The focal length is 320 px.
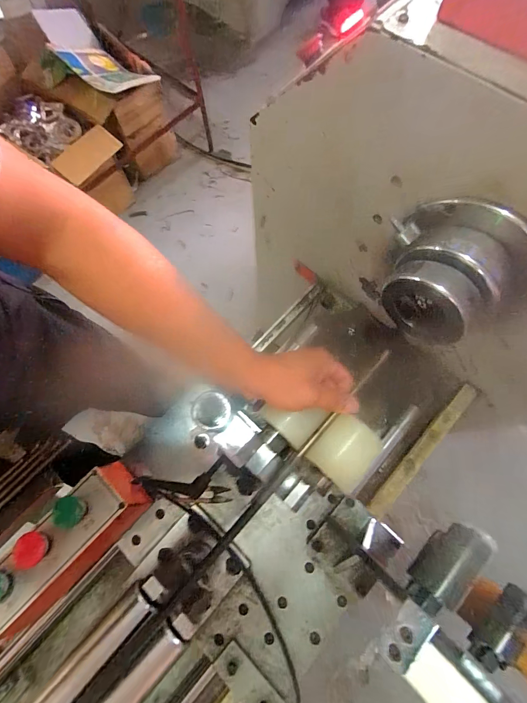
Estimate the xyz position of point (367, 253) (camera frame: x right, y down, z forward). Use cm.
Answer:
(17.4, -16.7, 55.9)

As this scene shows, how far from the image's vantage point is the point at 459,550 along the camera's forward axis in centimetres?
27.2

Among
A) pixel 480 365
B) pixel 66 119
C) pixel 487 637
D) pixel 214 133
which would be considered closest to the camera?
pixel 487 637

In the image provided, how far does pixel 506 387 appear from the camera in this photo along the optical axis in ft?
1.983

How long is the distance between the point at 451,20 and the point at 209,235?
1.335m

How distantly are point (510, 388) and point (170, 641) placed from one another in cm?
64.7

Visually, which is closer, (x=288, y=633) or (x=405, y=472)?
(x=288, y=633)

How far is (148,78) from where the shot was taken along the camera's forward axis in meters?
1.283

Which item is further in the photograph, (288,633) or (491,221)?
(288,633)

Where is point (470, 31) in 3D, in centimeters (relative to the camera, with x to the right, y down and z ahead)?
(18.9, -29.5, 30.7)

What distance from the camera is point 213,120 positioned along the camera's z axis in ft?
5.731

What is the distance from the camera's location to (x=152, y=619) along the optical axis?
0.338 metres

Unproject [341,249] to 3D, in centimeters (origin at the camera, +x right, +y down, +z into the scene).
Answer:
(14.0, -18.6, 59.8)

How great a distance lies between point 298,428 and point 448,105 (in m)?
0.369

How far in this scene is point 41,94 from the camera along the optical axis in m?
1.306

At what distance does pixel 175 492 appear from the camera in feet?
1.666

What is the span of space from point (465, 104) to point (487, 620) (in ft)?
1.617

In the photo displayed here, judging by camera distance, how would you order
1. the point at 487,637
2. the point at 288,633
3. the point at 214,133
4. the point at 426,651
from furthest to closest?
1. the point at 214,133
2. the point at 288,633
3. the point at 487,637
4. the point at 426,651

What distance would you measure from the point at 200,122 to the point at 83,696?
7.306ft

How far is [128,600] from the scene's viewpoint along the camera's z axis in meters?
0.355

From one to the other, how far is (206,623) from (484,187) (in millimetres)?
648

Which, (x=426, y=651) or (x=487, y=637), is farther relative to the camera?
(x=487, y=637)

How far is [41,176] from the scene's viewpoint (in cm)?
26.4
